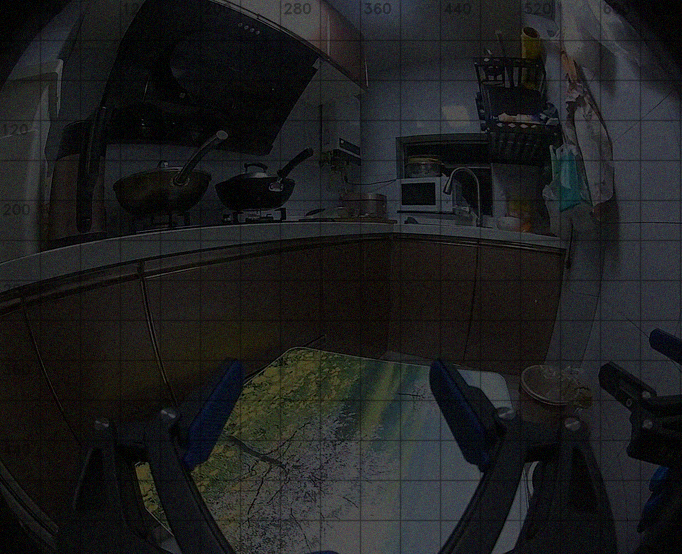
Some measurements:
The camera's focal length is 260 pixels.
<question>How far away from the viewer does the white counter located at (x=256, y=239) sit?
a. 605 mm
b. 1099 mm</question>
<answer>a</answer>
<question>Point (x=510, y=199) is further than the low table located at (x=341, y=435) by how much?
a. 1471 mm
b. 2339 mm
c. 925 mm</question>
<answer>c</answer>
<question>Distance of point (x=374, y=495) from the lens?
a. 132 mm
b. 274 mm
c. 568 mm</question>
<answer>b</answer>
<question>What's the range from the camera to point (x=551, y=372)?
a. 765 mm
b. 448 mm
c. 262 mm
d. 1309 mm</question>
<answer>a</answer>
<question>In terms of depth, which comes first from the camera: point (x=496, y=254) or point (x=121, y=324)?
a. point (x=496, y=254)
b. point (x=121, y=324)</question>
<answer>b</answer>
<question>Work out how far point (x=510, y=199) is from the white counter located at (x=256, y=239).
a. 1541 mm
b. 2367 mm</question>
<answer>a</answer>
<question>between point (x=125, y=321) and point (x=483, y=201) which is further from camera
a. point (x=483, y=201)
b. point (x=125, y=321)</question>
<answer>a</answer>
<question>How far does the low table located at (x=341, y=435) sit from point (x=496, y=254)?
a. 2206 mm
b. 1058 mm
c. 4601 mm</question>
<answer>b</answer>
